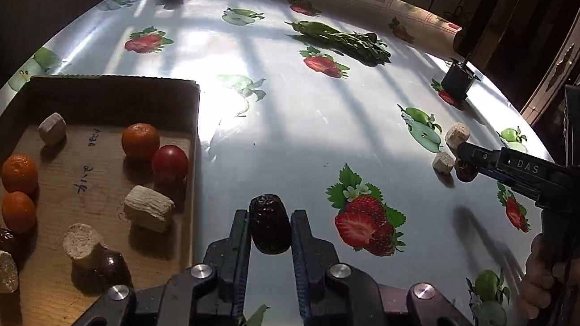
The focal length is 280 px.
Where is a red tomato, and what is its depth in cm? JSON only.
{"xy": [169, 160], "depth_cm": 19.4}
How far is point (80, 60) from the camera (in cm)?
30.1
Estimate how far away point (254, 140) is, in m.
0.262
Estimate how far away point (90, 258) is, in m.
0.135
